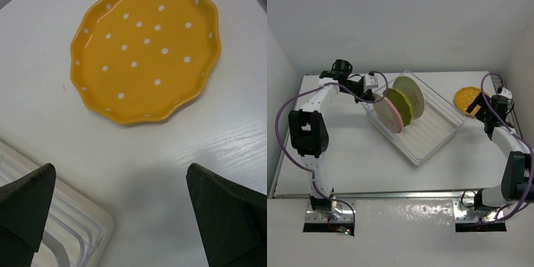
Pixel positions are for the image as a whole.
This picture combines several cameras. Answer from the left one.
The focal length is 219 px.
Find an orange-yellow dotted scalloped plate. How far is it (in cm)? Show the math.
Position in the image: (146, 58)
Edge pixels: (71, 62), (216, 62)
Size in the image = 216 - 71 = 145 px
Real size ≈ 16.9 cm
Depth = focal length · real size / size in the image = 219 · 16.9 / 145 = 25.5 cm
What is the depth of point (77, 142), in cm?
27.8
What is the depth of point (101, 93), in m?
0.267
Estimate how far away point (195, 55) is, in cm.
23.3
